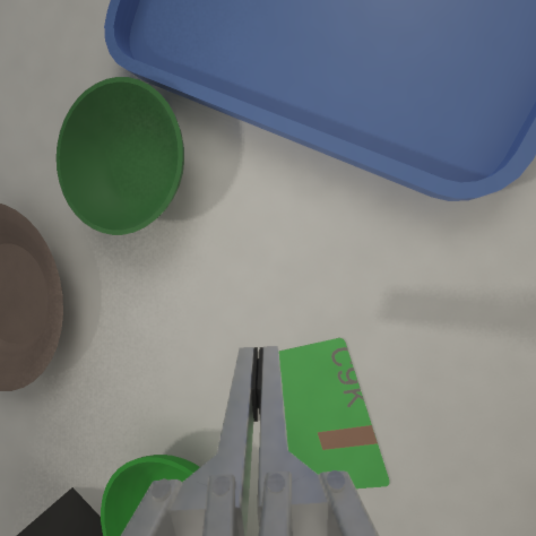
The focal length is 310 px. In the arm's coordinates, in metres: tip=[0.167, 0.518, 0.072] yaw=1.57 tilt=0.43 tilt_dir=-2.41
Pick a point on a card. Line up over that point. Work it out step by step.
Card: at (329, 414)
Spot straight below the gripper: (290, 325)
Offset right in the picture ≈ 0.021 m
Offset up in the picture ≈ -0.051 m
Picture right, in the arm's axes = (cos(yaw), sin(yaw)) = (cos(1.57), sin(1.57)) = (0.001, 1.000)
Picture up, in the arm's axes = (-sin(yaw), cos(yaw)) = (-1.000, 0.001)
Move = offset right * picture right + offset up * picture up = 0.021 * (0.001, 1.000) + (-0.051) * (-1.000, 0.001) = (0.051, 0.021) m
Goal = tip + move = (0.167, 0.518) + (0.051, 0.021) = (0.218, 0.539) m
Distance to move = sqrt(0.051^2 + 0.021^2) = 0.055 m
Lined up to begin with (within 0.02 m)? 0.055 >= 0.02, so no
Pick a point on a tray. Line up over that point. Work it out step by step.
Tray: at (369, 39)
Spot straight below the gripper: (290, 325)
Offset right in the picture ≈ 0.051 m
Offset up in the picture ≈ 0.155 m
Picture right, in the arm's axes = (cos(yaw), sin(yaw)) = (cos(1.57), sin(1.57)) = (0.001, 1.000)
Picture up, in the arm's axes = (-sin(yaw), cos(yaw)) = (-1.000, 0.001)
Move = offset right * picture right + offset up * picture up = 0.051 * (0.001, 1.000) + 0.155 * (-1.000, 0.001) = (-0.155, 0.051) m
Goal = tip + move = (0.167, 0.518) + (-0.155, 0.051) = (0.012, 0.569) m
Distance to move = sqrt((-0.155)^2 + 0.051^2) = 0.163 m
Lined up to begin with (within 0.02 m)? 0.163 >= 0.02, so no
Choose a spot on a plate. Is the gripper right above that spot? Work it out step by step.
Plate: at (7, 297)
Spot straight below the gripper: (290, 325)
Offset right in the picture ≈ -0.232 m
Offset up in the picture ≈ 0.015 m
Picture right, in the arm's axes = (cos(yaw), sin(yaw)) = (cos(1.57), sin(1.57)) = (0.001, 1.000)
Picture up, in the arm's axes = (-sin(yaw), cos(yaw)) = (-1.000, 0.001)
Move = offset right * picture right + offset up * picture up = -0.232 * (0.001, 1.000) + 0.015 * (-1.000, 0.001) = (-0.015, -0.232) m
Goal = tip + move = (0.167, 0.518) + (-0.015, -0.232) = (0.152, 0.286) m
Distance to move = sqrt((-0.015)^2 + (-0.232)^2) = 0.232 m
Lined up (within 0.02 m)? 0.232 >= 0.02, so no
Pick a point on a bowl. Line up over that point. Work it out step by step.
Bowl: at (120, 156)
Spot straight below the gripper: (290, 325)
Offset right in the picture ≈ -0.112 m
Offset up in the picture ≈ 0.112 m
Picture right, in the arm's axes = (cos(yaw), sin(yaw)) = (cos(1.57), sin(1.57)) = (0.001, 1.000)
Picture up, in the arm's axes = (-sin(yaw), cos(yaw)) = (-1.000, 0.001)
Move = offset right * picture right + offset up * picture up = -0.112 * (0.001, 1.000) + 0.112 * (-1.000, 0.001) = (-0.112, -0.112) m
Goal = tip + move = (0.167, 0.518) + (-0.112, -0.112) = (0.055, 0.406) m
Distance to move = sqrt((-0.112)^2 + (-0.112)^2) = 0.158 m
Lined up to begin with (within 0.02 m)? 0.158 >= 0.02, so no
